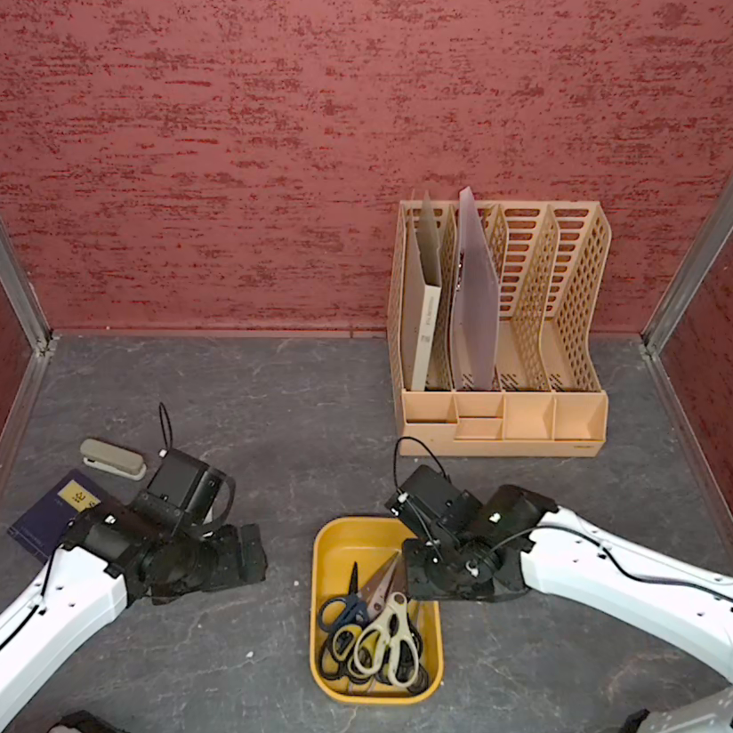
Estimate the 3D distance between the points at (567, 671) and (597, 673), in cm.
4.1
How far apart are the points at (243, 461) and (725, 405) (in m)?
0.808
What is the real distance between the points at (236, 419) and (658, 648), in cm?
71.4
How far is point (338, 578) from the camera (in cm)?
91.6
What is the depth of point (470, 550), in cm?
57.8
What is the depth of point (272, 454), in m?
1.065
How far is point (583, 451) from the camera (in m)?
1.053
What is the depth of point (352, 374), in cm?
117.5
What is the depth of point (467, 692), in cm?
83.3
